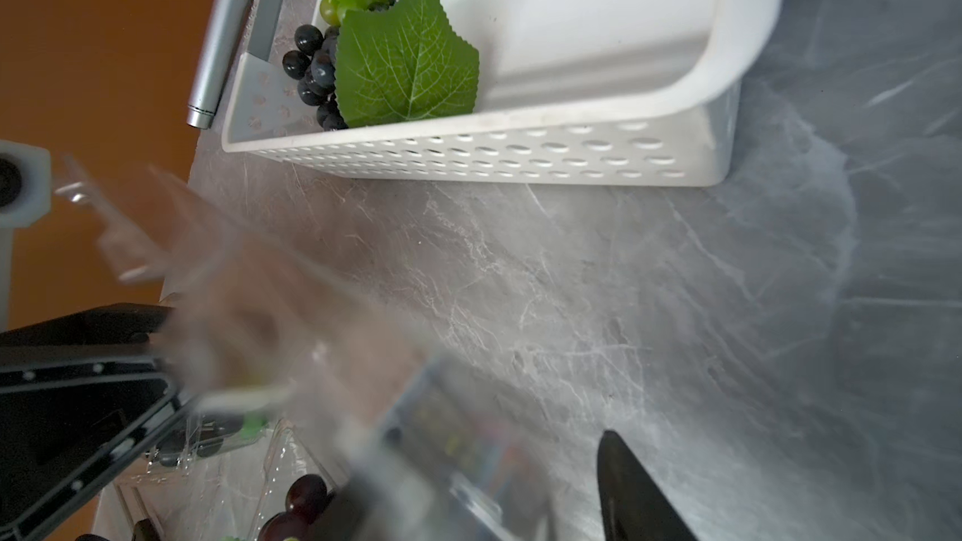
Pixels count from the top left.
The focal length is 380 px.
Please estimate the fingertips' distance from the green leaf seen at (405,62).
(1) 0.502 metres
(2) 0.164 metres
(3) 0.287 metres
(2) 0.164 metres

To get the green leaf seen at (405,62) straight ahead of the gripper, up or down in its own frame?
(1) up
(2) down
(1) up

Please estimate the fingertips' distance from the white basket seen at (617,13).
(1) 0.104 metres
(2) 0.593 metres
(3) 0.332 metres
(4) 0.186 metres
(4) 0.186 metres

